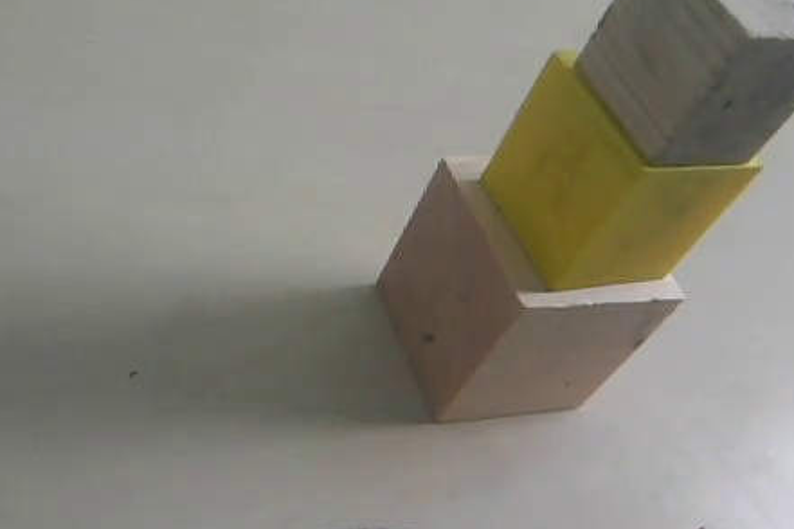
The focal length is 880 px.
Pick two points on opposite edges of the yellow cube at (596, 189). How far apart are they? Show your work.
Physical size: about 8.1 cm
Endpoints: (504, 136), (692, 246)
Size in the image = sqrt((692 - 504)^2 + (246 - 136)^2) = 218 px
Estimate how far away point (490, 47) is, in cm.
57.7
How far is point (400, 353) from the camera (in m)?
0.389
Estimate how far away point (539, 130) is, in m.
0.319
